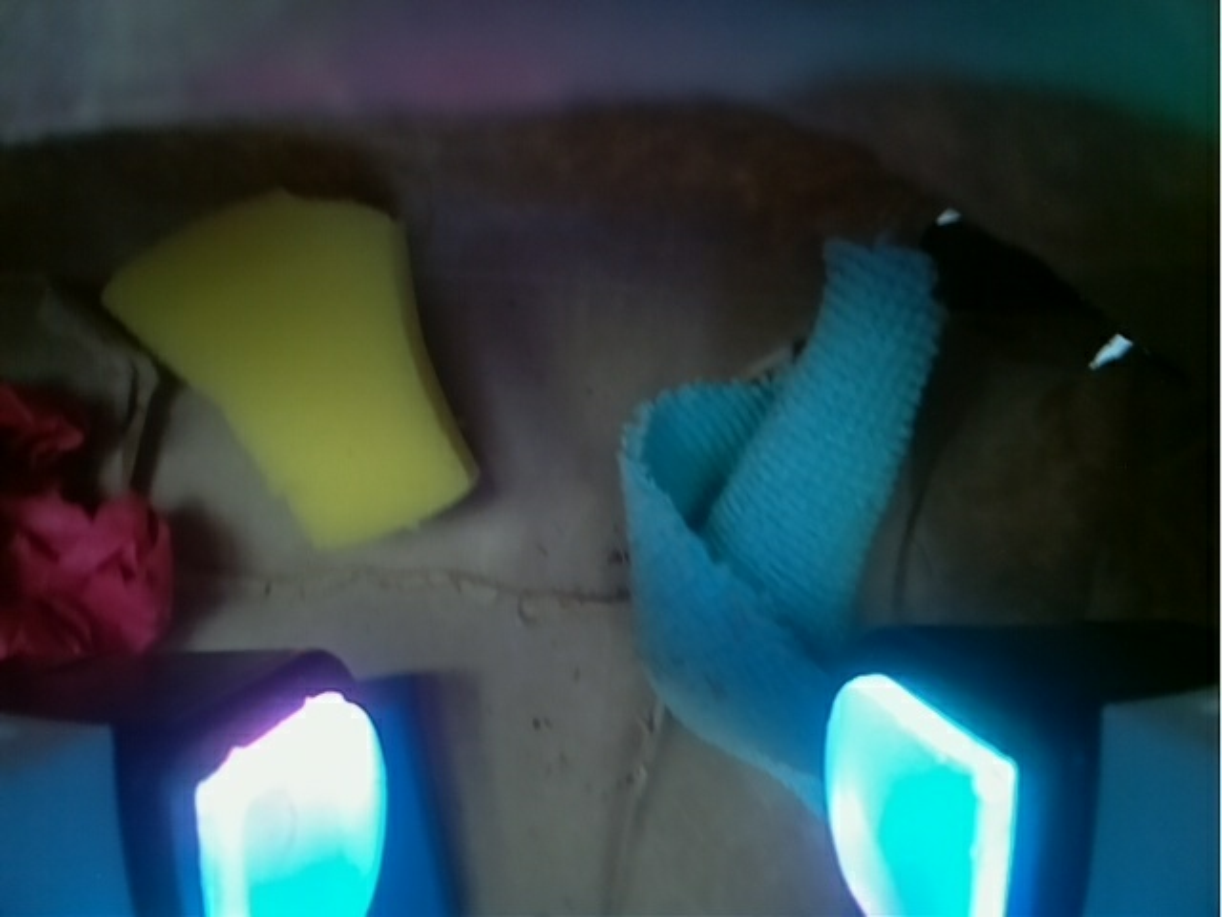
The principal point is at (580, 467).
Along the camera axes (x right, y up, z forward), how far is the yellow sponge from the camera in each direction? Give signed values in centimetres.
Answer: -4.2, 1.6, 9.4
